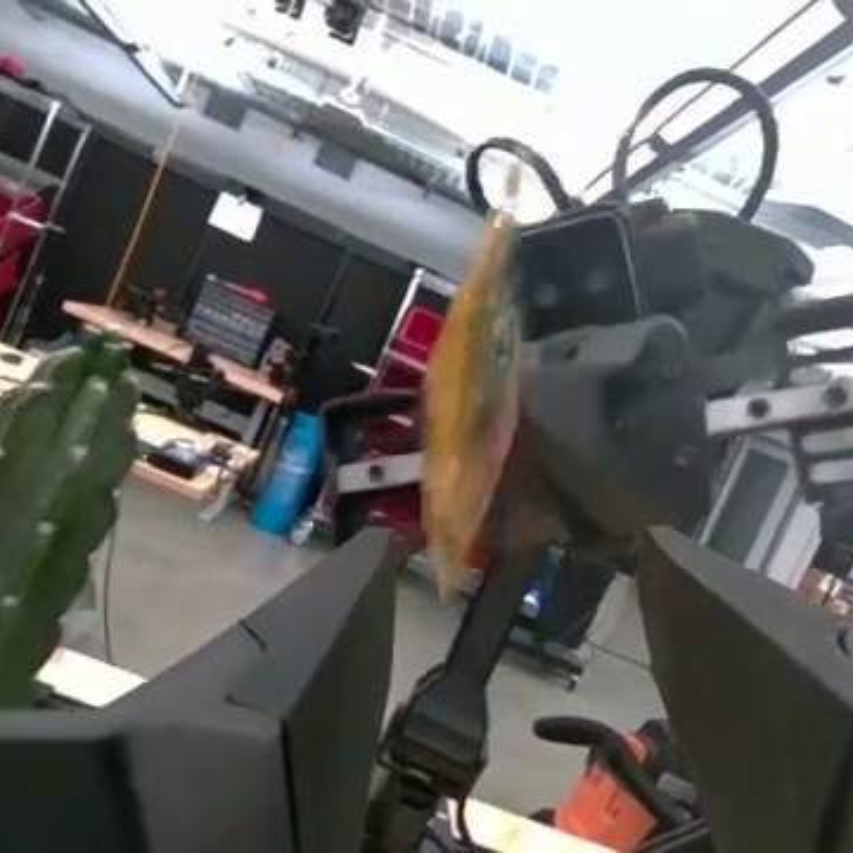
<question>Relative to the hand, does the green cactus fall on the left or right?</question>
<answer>Left</answer>
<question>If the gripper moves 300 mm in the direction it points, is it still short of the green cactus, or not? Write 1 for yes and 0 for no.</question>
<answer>0</answer>
